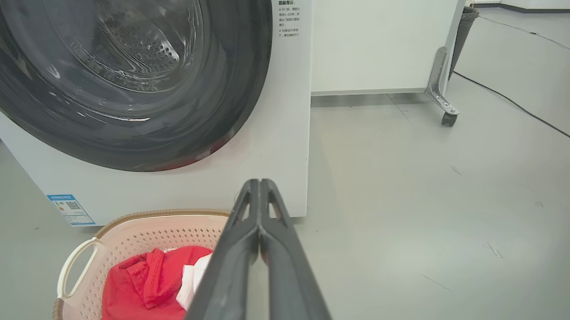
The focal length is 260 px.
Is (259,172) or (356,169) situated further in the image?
(356,169)

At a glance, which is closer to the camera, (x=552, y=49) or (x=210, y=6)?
(x=210, y=6)

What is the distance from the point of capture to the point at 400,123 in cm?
104.8

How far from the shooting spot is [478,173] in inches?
30.72

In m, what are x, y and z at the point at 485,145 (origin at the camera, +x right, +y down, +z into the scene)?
(0.654, -0.048, 0.899)

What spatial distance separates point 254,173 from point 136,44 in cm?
30.2

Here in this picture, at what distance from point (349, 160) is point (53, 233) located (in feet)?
2.915

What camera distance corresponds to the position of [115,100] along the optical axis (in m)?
0.451

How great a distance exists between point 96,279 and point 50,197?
0.260 metres

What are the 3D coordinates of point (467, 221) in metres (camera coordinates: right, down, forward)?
(0.430, 0.146, 0.634)

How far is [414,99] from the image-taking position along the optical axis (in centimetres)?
119.4

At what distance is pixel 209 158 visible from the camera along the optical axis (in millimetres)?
508

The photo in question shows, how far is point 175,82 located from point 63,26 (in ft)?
0.633

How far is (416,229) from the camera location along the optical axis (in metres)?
0.623

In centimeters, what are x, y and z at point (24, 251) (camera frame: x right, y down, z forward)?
(-67.8, 23.6, 61.4)

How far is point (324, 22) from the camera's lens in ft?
3.020

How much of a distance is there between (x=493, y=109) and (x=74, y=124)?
4.487 feet

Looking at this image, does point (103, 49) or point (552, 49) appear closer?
point (103, 49)

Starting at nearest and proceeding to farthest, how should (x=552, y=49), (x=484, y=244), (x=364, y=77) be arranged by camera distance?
(x=484, y=244), (x=364, y=77), (x=552, y=49)

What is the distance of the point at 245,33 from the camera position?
37.7 centimetres

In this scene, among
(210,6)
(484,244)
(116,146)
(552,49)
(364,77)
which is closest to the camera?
(210,6)

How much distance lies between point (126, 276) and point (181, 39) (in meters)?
0.425

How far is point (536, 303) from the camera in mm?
467
